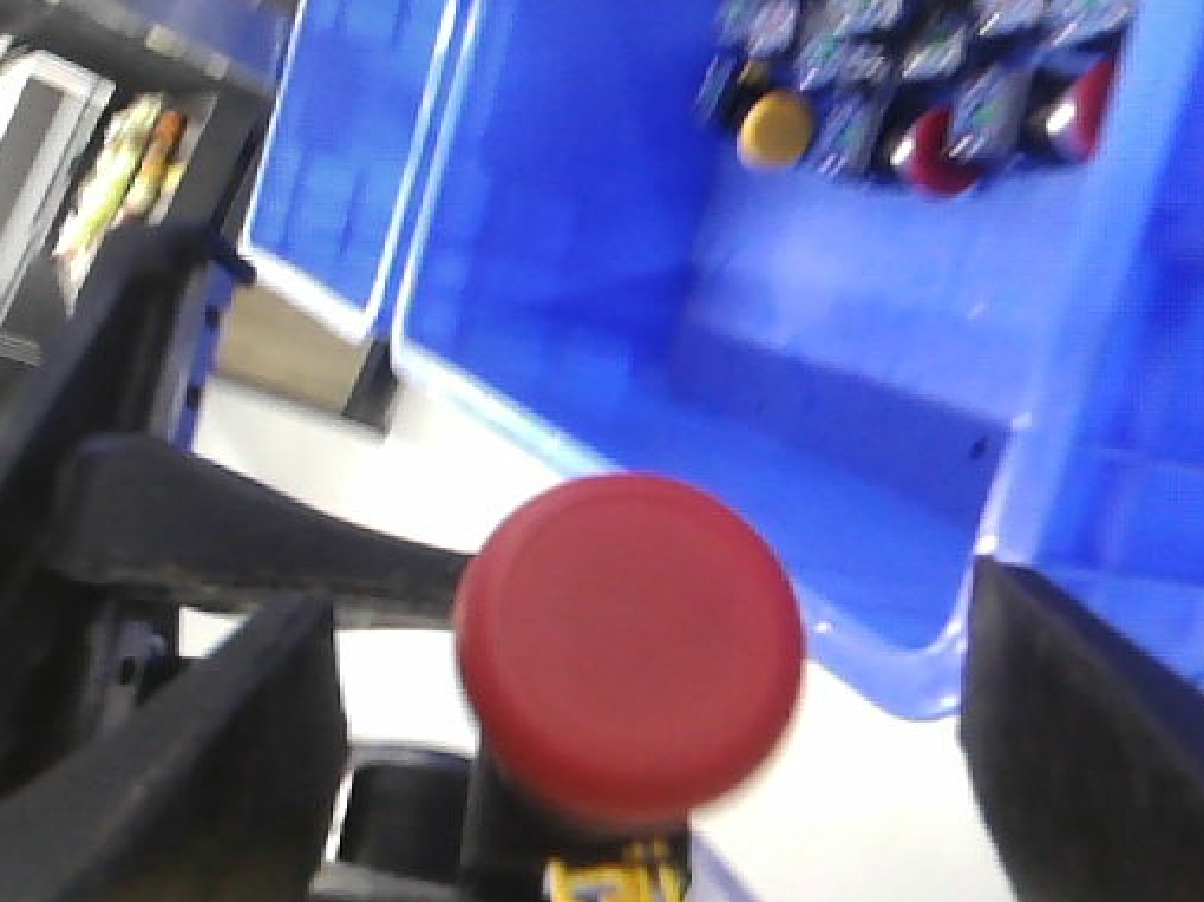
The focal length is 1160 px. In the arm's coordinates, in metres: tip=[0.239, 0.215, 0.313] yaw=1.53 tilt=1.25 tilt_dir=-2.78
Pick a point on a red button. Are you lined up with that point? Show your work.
Red button: pixel (626, 619)
Going straight down, the gripper lands at: (717, 686)
Offset right in the image: about -0.005 m
Offset up in the image: about 0.007 m
Image right, in the arm's axes = (cos(yaw), sin(yaw)) = (cos(1.53), sin(1.53)) = (0.041, 0.999)
Image up, in the arm's axes = (-sin(yaw), cos(yaw)) = (-0.999, 0.041)
Move = offset right * image right + offset up * image up = -0.005 * (0.041, 0.999) + 0.007 * (-0.999, 0.041) = (-0.007, -0.005) m
Goal = tip + move = (0.239, 0.215) + (-0.007, -0.005) = (0.232, 0.210) m
Length of the move = sqrt((-0.007)^2 + (-0.005)^2) = 0.009 m
Lined up (within 0.02 m)? 0.009 < 0.02, so yes
